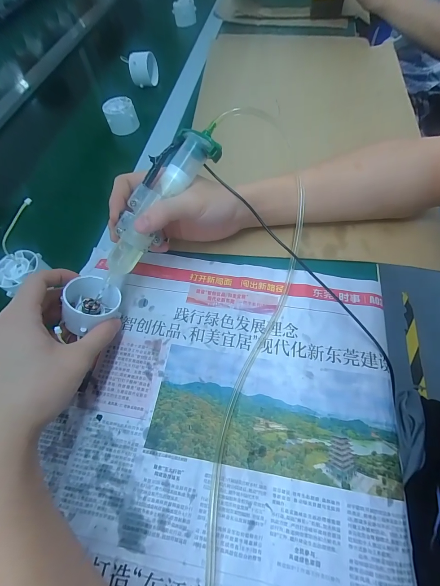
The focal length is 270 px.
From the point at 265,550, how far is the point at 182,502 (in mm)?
69

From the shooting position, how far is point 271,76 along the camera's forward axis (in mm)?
528

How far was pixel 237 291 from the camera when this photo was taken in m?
0.306

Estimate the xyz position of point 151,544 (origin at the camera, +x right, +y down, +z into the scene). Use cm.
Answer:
(-5.1, 18.9, 20.5)

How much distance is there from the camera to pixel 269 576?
0.196 meters

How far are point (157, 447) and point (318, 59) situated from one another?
708 mm

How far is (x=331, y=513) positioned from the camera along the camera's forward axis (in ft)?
0.686

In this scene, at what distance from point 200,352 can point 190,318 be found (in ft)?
0.127

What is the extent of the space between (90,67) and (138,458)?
146.1 cm

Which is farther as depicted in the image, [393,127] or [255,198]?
[393,127]

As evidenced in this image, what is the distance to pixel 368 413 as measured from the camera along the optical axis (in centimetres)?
24.0

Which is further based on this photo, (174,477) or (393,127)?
(393,127)

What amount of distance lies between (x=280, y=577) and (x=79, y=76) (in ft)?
5.324

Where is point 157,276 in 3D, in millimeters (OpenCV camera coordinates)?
(-73, -20, 320)

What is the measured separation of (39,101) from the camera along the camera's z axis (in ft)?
4.006

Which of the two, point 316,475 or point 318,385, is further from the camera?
point 318,385

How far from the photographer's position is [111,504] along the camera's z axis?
21.9 cm

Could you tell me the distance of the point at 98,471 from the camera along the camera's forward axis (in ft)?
0.755

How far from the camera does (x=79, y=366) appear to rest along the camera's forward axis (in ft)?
0.696

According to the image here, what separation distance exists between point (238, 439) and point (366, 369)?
13.6 cm

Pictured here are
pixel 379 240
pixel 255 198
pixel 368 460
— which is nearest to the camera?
pixel 368 460

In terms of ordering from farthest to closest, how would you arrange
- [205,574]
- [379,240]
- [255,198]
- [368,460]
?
[379,240] > [255,198] > [368,460] > [205,574]

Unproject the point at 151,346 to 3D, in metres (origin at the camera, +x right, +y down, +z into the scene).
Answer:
(-0.069, 0.055, 0.279)
